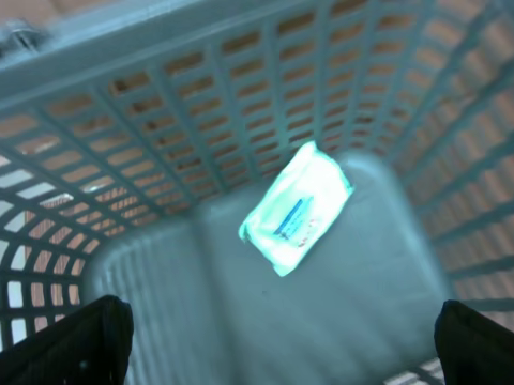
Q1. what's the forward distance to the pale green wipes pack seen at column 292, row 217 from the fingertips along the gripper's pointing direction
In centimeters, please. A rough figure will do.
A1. about 23 cm

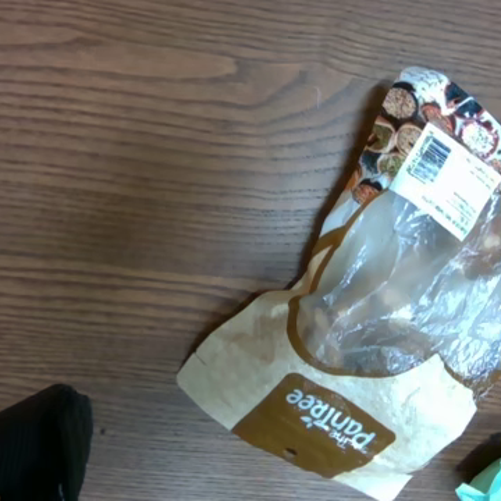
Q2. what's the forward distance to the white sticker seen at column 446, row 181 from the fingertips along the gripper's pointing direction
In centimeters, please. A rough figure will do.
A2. about 14 cm

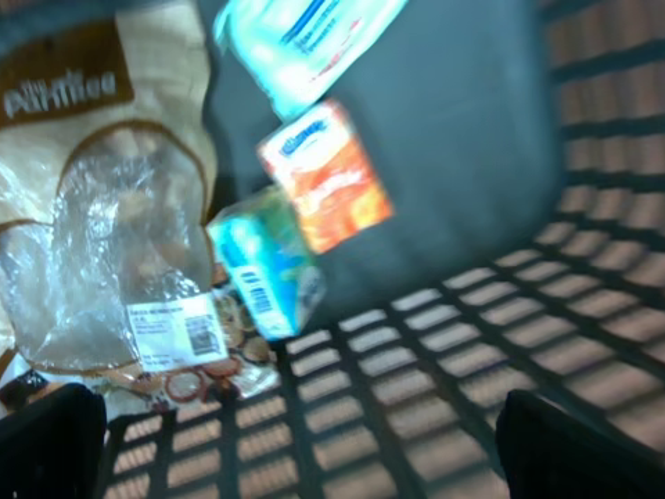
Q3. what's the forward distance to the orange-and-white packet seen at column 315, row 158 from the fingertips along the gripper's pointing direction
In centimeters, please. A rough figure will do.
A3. about 18 cm

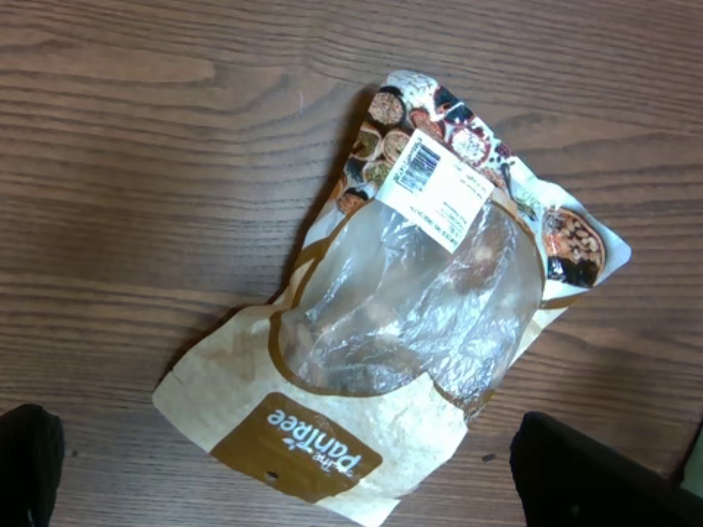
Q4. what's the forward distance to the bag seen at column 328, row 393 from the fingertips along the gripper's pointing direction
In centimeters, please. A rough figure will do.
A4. about 10 cm

